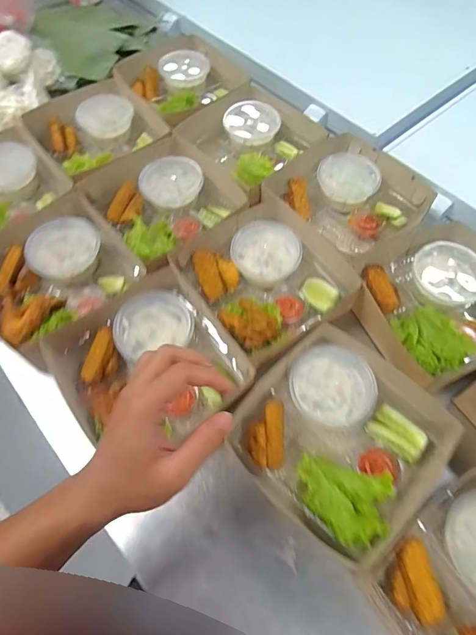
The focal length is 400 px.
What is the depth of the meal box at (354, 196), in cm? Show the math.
Endpoints: (309, 148), (405, 233)
Real size ≈ 21.6 cm
Apparent size = √((405 − 309)² + (233 − 148)²) = 128 px
Depth = focal length × real size ÷ apparent size = 400 × 21.6 ÷ 128 = 67.5 cm
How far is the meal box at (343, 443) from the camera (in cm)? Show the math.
Endpoints: (260, 378), (419, 508)
Real size ≈ 25.0 cm
Apparent size = √((419 − 260)² + (508 − 378)²) = 205 px
Depth = focal length × real size ÷ apparent size = 400 × 25.0 ÷ 205 = 48.8 cm
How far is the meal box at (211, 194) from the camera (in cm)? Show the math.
Endpoints: (76, 187), (238, 184)
Real size ≈ 27.1 cm
Apparent size = √((238 − 76)² + (187 − 184)²) = 162 px
Depth = focal length × real size ÷ apparent size = 400 × 27.1 ÷ 162 = 66.9 cm
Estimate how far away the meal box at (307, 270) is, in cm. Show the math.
Endpoints: (222, 221), (312, 327)
Real size ≈ 20.7 cm
Apparent size = √((312 − 222)² + (327 − 221)²) = 139 px
Depth = focal length × real size ÷ apparent size = 400 × 20.7 ÷ 139 = 59.6 cm
